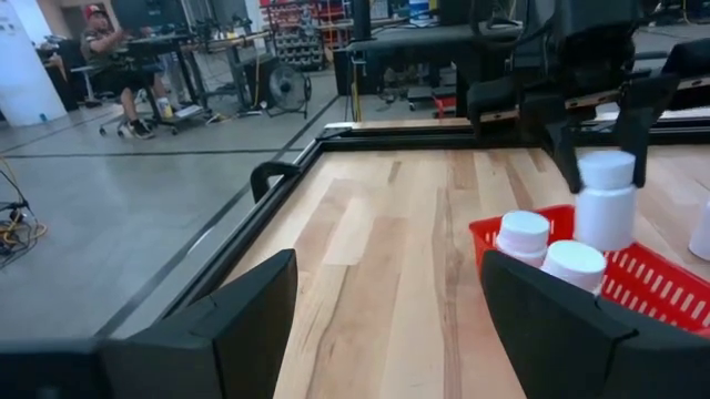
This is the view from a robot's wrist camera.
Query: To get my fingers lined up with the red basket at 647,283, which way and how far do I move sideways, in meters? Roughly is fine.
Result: 0.21 meters to the right
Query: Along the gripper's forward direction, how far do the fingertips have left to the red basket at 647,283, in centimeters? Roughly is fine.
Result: 14 centimeters
